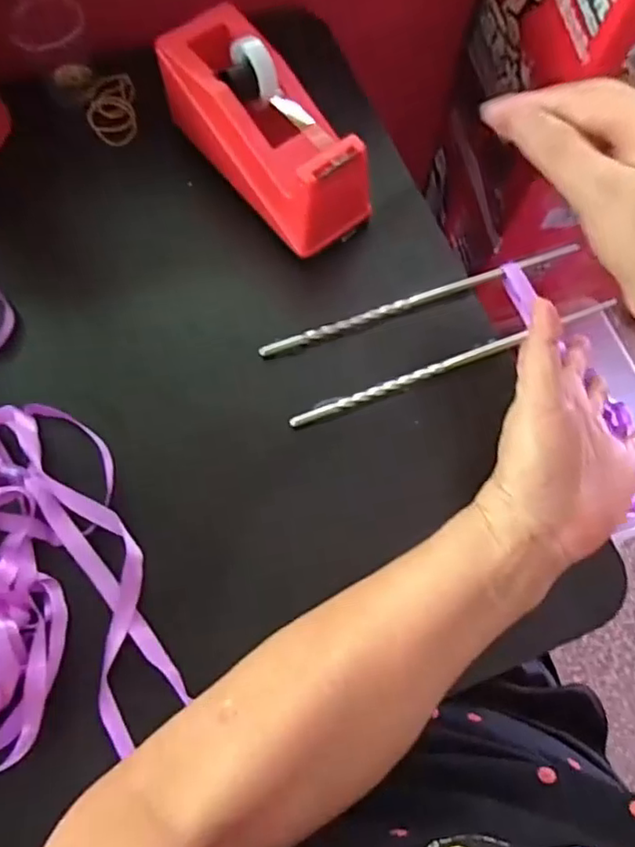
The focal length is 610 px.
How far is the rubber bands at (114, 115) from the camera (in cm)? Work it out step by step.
Edge pixels: (113, 74), (113, 147)
Actual size ~ 5.3 cm
Size in the image = 147 - 74 = 73 px
Depth = focal length * actual size / size in the image = 610 * 5.3 / 73 = 44.3 cm
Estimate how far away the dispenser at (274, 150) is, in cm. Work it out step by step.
Edge pixels: (170, 30), (355, 229)
Actual size ~ 17.1 cm
Size in the image = sqrt((355 - 170)**2 + (229 - 30)**2) = 272 px
Depth = focal length * actual size / size in the image = 610 * 17.1 / 272 = 38.3 cm
